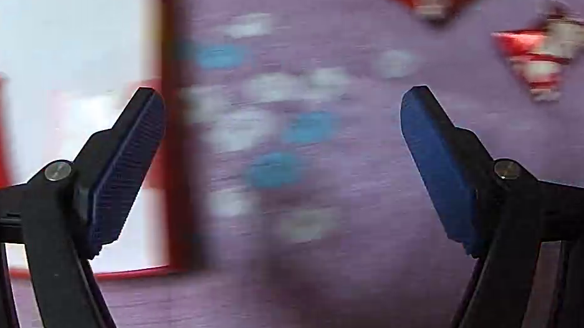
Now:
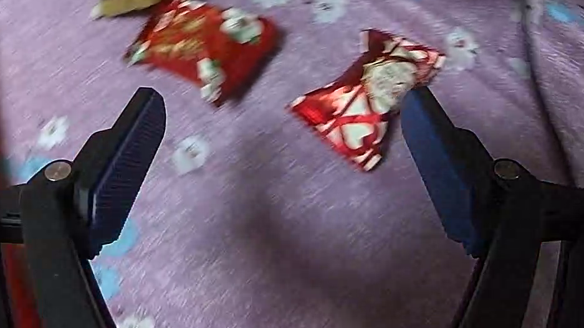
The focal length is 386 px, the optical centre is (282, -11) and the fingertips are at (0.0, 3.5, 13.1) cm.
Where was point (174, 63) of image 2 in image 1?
out of view
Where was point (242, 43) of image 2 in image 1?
out of view
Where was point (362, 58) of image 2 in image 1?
[544, 18]
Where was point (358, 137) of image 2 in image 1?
[546, 73]
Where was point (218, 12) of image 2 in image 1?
out of view
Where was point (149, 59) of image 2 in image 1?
out of view
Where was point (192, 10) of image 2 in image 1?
out of view
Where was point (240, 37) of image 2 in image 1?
out of view
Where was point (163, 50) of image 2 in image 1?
out of view
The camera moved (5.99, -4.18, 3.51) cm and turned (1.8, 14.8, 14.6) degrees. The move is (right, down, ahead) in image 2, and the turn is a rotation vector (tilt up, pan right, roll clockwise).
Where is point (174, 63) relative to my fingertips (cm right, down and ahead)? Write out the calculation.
In image 1: out of view, so can't triangulate
Depth ~ 17.8 cm
Right of the camera ~ -5.2 cm
Down from the camera ~ 3.6 cm
From the fingertips = (right, down, depth) - fingertips = (-5.2, 3.6, 17.8) - (0.0, 3.5, 13.1) = (-5.2, 0.1, 4.7) cm
Would the fingertips close on that exact spot? no
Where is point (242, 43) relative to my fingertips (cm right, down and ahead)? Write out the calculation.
In image 1: out of view, so can't triangulate
Depth ~ 18.0 cm
Right of the camera = (x - centre x) * depth / focal length = (242 - 282) * 18.0 / 386 = -1.9 cm
Down from the camera = (y - centre y) * depth / focal length = (43 - (-11)) * 18.0 / 386 = 2.5 cm
From the fingertips = (right, down, depth) - fingertips = (-1.9, 2.5, 18.0) - (0.0, 3.5, 13.1) = (-1.9, -1.0, 4.9) cm
Would the fingertips close on that exact spot? no
